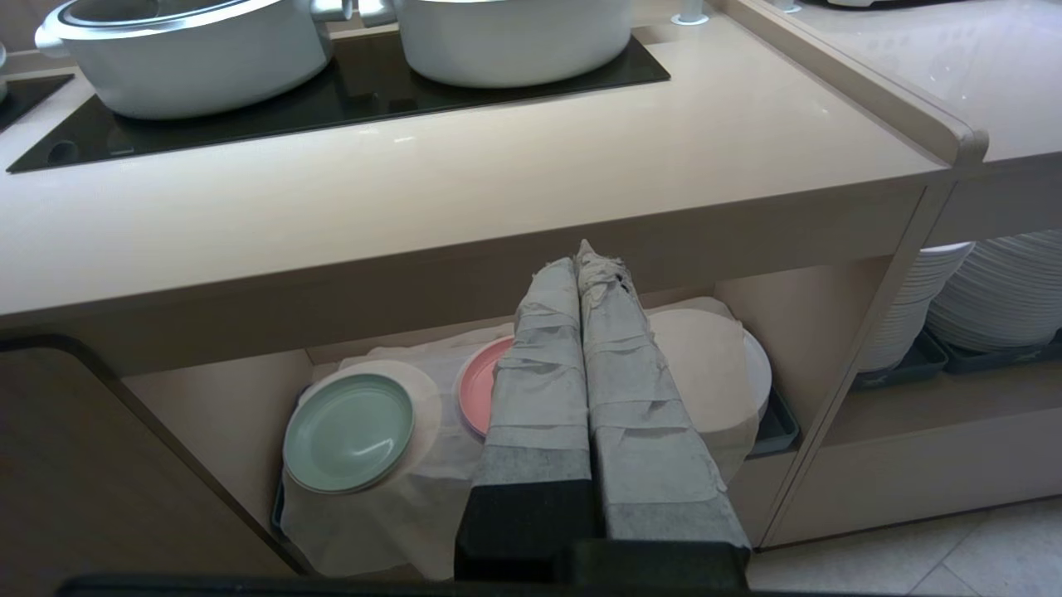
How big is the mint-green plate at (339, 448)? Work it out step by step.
Physical size ≈ 19.1 cm
Edges: (314, 490), (384, 376)
Size in pixels = sqrt((384 - 314)^2 + (490 - 376)^2) = 134 px
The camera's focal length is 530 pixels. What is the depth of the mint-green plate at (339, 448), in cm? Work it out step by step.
Distance = focal length * physical size / size in pixels = 530 * 19.1 / 134 = 75.5 cm
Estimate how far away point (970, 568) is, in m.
1.02
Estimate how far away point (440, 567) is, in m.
0.82
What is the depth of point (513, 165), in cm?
52.1
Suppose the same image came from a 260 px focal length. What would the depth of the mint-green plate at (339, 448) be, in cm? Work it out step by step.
Distance = focal length * physical size / size in pixels = 260 * 19.1 / 134 = 37.1 cm
